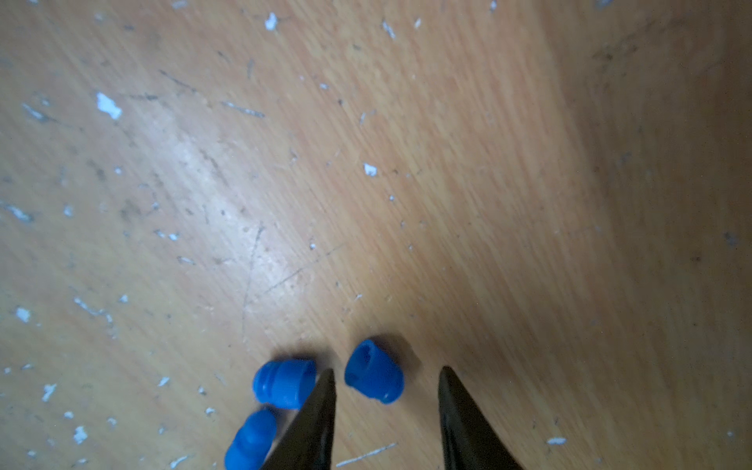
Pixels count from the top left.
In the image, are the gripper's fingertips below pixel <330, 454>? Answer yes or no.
no
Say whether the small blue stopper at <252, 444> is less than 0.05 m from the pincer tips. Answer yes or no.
no
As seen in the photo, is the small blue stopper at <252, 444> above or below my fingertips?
below
